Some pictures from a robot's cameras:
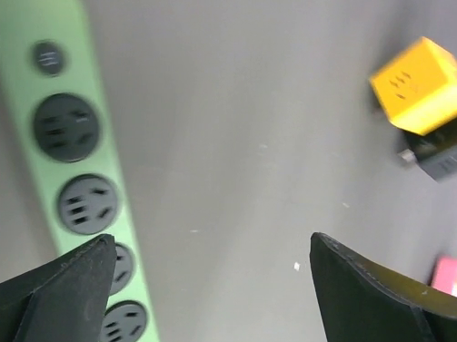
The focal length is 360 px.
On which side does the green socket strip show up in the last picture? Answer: Left
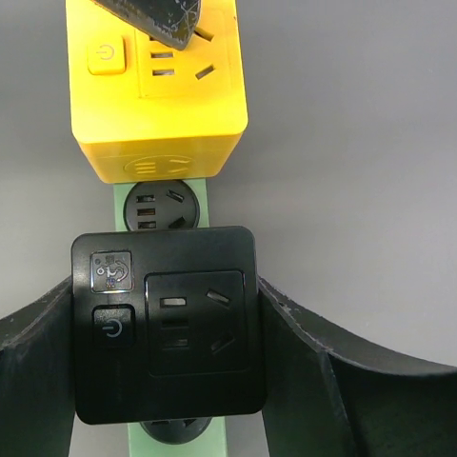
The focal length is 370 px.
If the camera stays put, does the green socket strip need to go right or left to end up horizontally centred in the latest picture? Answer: Right
